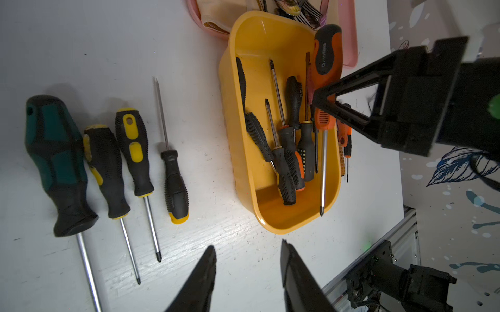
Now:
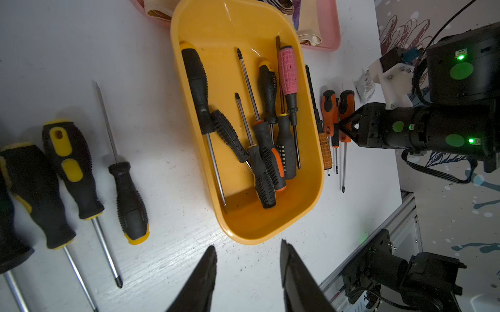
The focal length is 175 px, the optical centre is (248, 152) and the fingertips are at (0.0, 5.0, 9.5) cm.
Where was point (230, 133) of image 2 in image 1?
[260, 134]
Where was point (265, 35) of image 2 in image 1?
[296, 50]
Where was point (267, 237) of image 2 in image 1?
[289, 230]
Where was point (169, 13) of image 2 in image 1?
[220, 25]
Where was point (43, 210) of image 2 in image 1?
[111, 183]
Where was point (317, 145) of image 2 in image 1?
[337, 153]
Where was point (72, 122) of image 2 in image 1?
[138, 111]
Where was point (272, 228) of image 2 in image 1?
[293, 223]
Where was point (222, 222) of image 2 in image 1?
[257, 210]
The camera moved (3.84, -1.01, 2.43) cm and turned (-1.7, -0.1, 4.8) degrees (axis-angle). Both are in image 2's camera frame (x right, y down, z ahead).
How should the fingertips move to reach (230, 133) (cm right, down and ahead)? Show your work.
Same point in image 1: (260, 134)
Lens distortion: small
With the camera's turn undone = (260, 134) rotated by (1.7, 0.1, -4.8) degrees = (259, 128)
Shift in x = 259 - 230 = 29 px
Pixels from centre = 259 - 248 = 11 px
Depth = (focal length · move right - pixels from centre · move ahead) / shift = (175 · 3.84 - 11 · 2.43) / 29 = (672 - 26.73) / 29 = 645.27 / 29 = 22.3 cm
Right of the camera ≈ -2.4 cm
Down from the camera ≈ -2.3 cm
Offset = (right, down, depth) - fingertips = (-2.4, -2.3, 22.3) - (0.0, 5.0, 9.5) = (-2.4, -7.3, 12.8) cm
Between the fingers? no
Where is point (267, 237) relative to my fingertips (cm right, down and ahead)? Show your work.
Same point in image 1: (289, 230)
Lens distortion: small
With the camera's turn undone = (289, 230) rotated by (1.7, 0.1, -4.8) degrees = (295, 220)
Shift in x = 295 - 267 = 28 px
Pixels from centre = 295 - 248 = 47 px
Depth = (focal length · move right - pixels from centre · move ahead) / shift = (175 · 3.84 - 47 · 2.43) / 28 = (672 - 114.21) / 28 = 557.79 / 28 = 19.9 cm
Right of the camera ≈ 2.1 cm
Down from the camera ≈ 9.0 cm
Offset = (right, down, depth) - fingertips = (2.1, 9.0, 19.9) - (0.0, 5.0, 9.5) = (2.1, 4.0, 10.4) cm
Between the fingers? no
